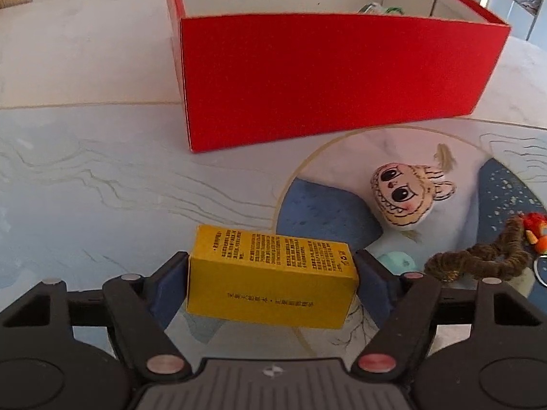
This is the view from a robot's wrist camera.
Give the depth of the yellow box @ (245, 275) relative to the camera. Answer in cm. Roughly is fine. 13 cm
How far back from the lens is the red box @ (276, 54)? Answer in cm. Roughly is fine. 22 cm
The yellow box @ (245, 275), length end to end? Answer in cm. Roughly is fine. 6 cm
